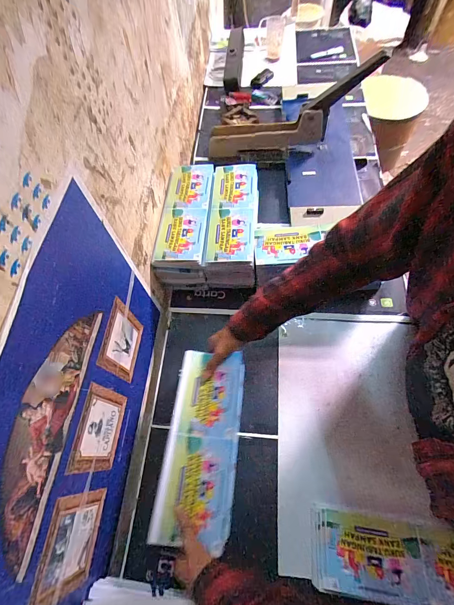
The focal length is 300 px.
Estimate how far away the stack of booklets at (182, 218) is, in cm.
76.7
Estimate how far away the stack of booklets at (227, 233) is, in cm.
75.4
